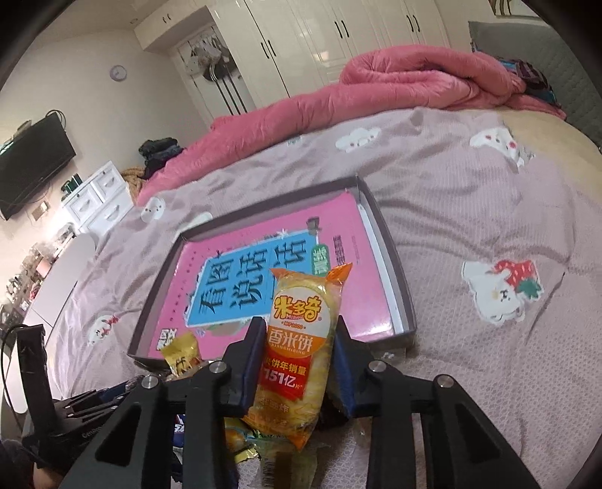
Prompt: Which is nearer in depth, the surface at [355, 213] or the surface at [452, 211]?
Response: The surface at [452, 211].

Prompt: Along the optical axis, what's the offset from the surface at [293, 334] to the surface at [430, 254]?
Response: 9.5 centimeters.

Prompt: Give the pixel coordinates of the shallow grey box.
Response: [398, 278]

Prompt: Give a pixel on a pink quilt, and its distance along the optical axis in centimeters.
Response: [395, 87], 51.1 centimeters

